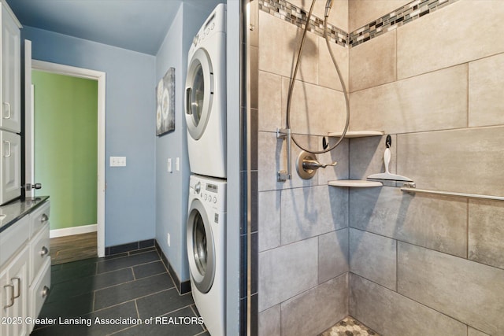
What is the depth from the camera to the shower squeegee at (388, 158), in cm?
127.7
